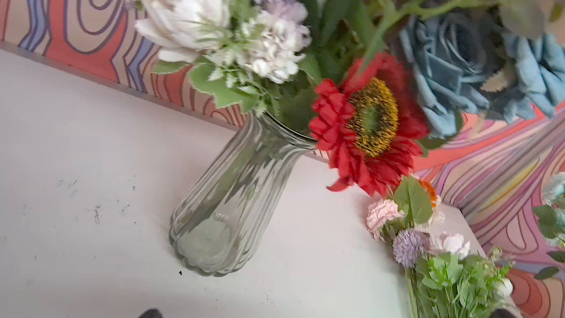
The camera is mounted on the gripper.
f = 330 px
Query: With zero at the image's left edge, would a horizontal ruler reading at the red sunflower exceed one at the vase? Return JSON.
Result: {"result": "yes"}
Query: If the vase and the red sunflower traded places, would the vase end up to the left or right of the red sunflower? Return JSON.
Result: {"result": "right"}
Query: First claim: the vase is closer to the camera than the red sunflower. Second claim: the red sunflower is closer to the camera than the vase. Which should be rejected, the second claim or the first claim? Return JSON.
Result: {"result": "the first claim"}
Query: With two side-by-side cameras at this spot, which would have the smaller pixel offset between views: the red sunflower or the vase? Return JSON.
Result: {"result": "the vase"}
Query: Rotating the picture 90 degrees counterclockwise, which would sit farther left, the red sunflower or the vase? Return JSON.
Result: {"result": "the red sunflower"}
